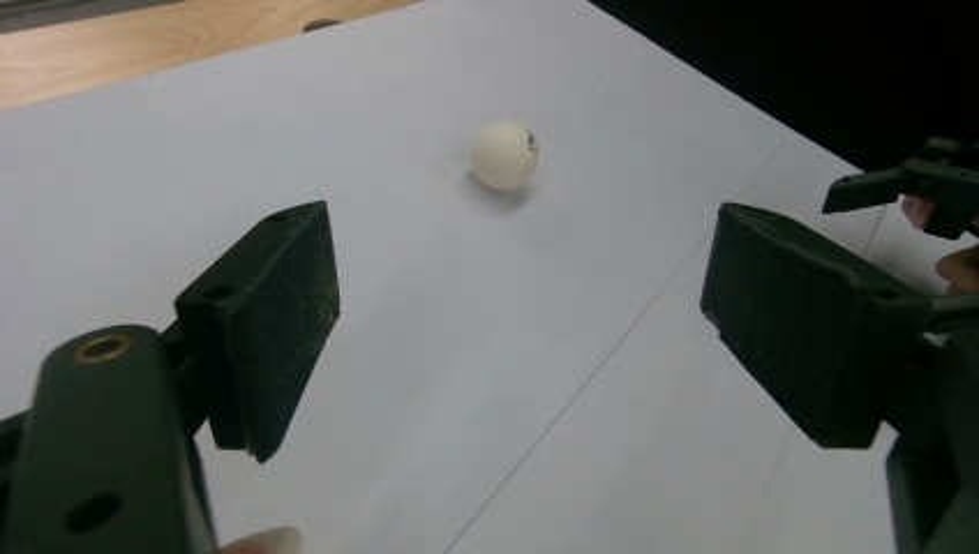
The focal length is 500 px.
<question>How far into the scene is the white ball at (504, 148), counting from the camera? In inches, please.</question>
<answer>10.9</answer>
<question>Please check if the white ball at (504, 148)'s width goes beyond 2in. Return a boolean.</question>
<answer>false</answer>
